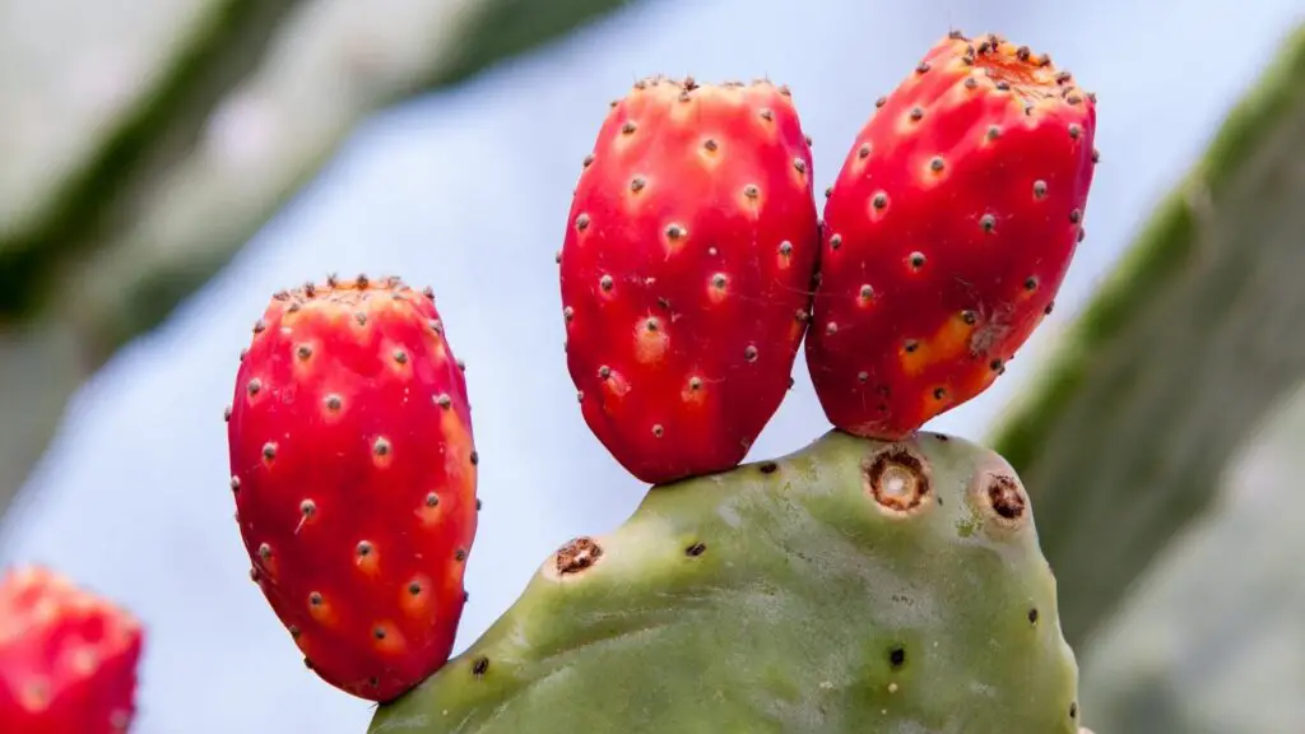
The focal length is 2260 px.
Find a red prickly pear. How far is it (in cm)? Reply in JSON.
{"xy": [358, 479], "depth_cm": 37.1}
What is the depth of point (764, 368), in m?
0.391
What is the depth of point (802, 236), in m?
0.388
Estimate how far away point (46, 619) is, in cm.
37.9
